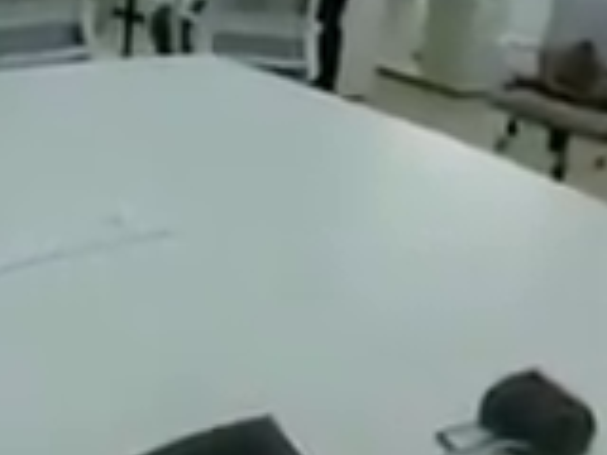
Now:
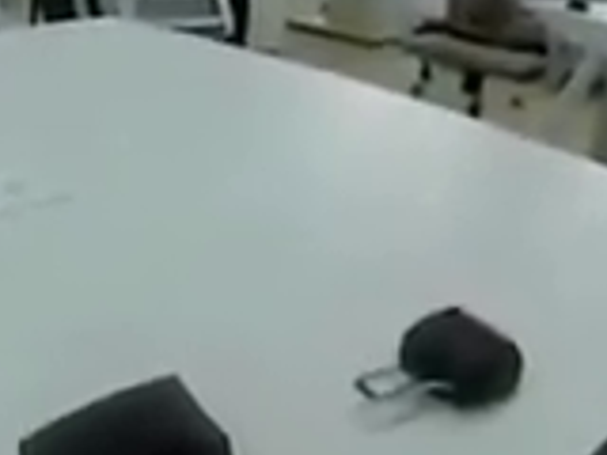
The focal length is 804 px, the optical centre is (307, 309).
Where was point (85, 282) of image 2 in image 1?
[182, 318]
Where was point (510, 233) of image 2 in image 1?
[589, 298]
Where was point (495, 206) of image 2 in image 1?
[576, 271]
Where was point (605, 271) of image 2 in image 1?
out of view
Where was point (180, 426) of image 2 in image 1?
out of view
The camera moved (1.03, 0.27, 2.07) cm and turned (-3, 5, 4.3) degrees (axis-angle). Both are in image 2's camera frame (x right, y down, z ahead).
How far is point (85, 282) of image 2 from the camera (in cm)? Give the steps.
Same point in image 1: (182, 318)
Lens distortion: too large to triangulate
Depth ≈ 42.8 cm
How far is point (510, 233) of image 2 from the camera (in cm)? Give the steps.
Same point in image 1: (589, 298)
Lens distortion: too large to triangulate
Depth ≈ 54.3 cm
